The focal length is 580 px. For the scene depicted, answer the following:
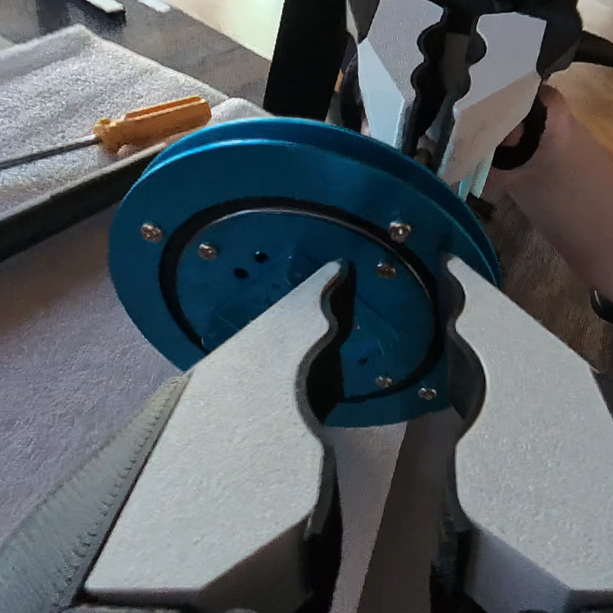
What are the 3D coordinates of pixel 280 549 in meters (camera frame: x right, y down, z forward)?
(-0.002, 0.029, 0.070)

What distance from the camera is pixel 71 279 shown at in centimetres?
25.4

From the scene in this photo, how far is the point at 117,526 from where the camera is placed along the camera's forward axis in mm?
76

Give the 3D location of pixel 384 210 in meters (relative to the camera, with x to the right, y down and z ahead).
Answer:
(0.020, -0.023, 0.136)

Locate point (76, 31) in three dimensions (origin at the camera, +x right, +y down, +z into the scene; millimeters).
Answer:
(-143, -179, 409)

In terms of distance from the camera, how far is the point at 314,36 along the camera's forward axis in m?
0.683

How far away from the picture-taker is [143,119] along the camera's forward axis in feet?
1.067

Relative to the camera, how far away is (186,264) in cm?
15.9

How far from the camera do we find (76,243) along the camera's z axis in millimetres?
270

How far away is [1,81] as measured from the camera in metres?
0.345

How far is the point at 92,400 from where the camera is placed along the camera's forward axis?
8.55 inches

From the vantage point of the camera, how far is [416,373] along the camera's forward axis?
167 mm

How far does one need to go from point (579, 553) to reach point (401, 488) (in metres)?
0.161
